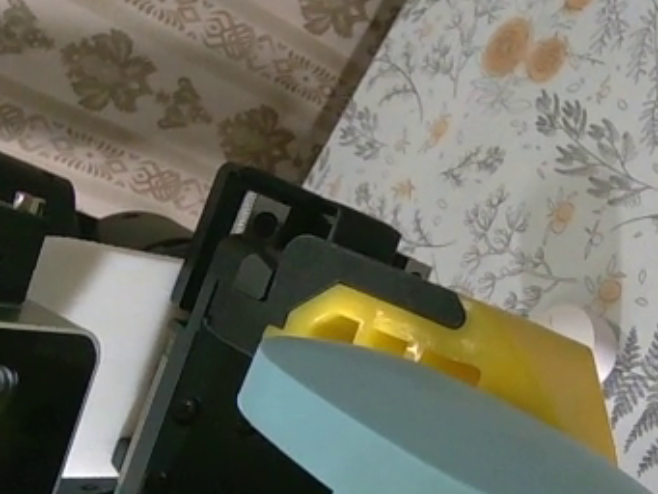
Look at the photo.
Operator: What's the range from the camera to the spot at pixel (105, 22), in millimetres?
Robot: 619 millimeters
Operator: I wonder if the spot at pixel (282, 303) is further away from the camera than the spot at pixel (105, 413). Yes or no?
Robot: No
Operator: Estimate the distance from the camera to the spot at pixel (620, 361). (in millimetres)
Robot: 338 millimeters
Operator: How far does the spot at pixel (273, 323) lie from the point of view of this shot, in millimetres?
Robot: 140 millimeters
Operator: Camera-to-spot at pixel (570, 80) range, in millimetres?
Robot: 426 millimeters
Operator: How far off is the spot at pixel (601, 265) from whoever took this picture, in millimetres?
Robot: 366 millimeters
